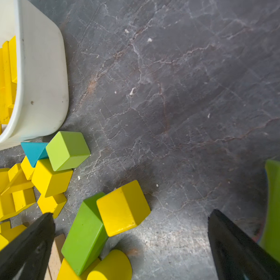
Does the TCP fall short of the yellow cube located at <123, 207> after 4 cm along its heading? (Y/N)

N

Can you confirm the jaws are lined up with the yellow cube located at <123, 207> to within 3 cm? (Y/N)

Y

